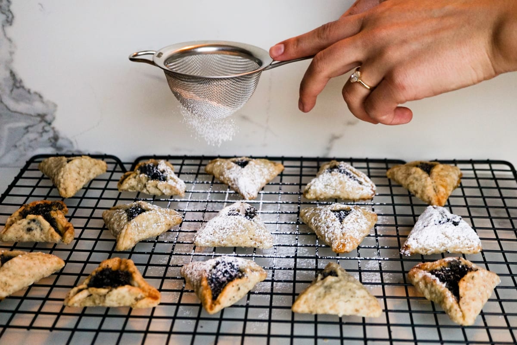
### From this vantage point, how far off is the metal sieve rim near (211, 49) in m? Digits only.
0.518

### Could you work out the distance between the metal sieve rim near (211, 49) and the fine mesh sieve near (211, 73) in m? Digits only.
0.018

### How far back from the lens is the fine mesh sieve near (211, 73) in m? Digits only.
0.525

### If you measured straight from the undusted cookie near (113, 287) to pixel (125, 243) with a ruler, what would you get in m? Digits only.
0.050

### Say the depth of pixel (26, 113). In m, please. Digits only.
0.585

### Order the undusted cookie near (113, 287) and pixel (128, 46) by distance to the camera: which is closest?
undusted cookie near (113, 287)

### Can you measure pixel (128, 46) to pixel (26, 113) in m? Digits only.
0.107

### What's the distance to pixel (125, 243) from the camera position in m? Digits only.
0.491

